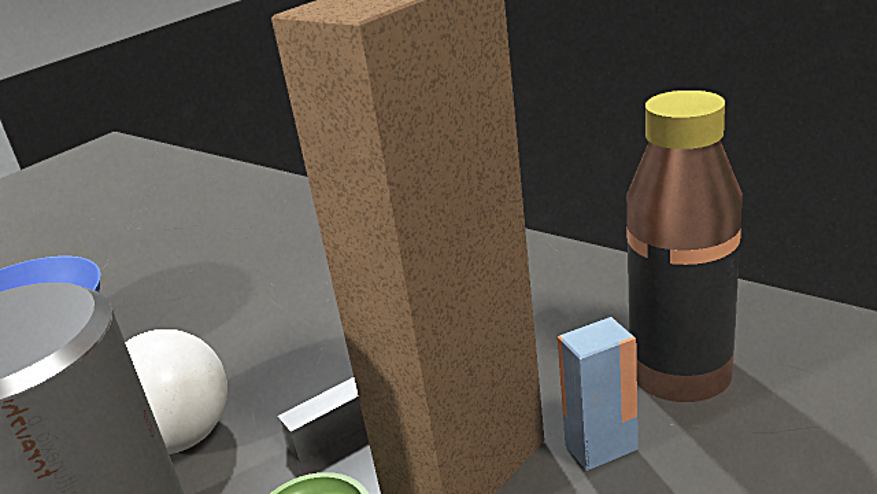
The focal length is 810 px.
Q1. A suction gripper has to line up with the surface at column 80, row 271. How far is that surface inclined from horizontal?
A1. 68°

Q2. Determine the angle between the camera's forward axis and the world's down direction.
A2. 61°

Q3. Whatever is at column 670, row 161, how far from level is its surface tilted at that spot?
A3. 69°

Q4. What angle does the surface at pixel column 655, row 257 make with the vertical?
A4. 0°

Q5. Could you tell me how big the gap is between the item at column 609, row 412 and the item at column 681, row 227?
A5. 0.027 meters

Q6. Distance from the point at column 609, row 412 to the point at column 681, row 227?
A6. 0.079 meters

